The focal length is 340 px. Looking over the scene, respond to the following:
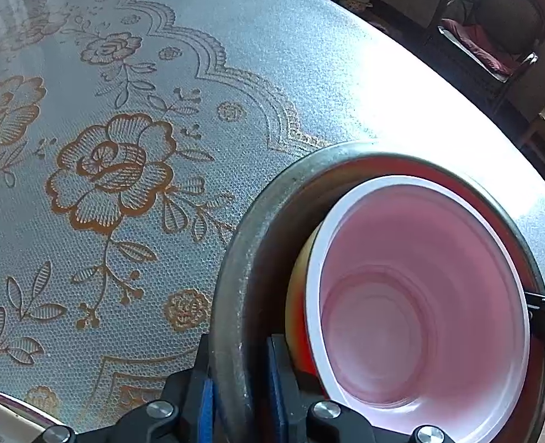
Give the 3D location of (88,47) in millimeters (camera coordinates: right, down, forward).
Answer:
(-168, -171, 257)

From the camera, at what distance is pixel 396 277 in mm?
160

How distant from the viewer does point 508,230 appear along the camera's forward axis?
0.511 feet

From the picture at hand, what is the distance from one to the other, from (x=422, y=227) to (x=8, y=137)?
283 mm

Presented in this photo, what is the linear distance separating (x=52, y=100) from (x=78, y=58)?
5.9cm

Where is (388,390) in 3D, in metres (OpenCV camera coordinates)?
(0.059, 0.080, 0.144)

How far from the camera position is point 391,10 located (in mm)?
1971

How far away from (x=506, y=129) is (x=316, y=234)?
1972 mm

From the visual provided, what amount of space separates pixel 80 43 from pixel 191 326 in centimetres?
29.0

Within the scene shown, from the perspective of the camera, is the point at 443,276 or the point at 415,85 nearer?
the point at 443,276

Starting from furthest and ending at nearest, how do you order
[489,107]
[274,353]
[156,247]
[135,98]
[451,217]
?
[489,107]
[135,98]
[156,247]
[451,217]
[274,353]

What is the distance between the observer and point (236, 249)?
4.59 inches

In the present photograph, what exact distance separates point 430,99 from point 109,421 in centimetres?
36.1

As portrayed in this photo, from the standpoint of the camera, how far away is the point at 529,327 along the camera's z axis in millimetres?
130

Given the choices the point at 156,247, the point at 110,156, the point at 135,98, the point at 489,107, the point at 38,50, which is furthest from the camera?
the point at 489,107

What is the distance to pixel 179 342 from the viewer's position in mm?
154

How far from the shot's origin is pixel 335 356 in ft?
0.482

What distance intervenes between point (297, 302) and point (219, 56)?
0.239m

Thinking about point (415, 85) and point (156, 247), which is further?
point (415, 85)

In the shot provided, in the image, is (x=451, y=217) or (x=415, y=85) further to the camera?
(x=415, y=85)

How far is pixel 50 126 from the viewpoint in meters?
0.205

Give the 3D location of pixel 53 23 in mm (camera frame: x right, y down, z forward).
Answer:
(-240, -236, 279)

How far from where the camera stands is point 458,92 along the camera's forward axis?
31.9 centimetres
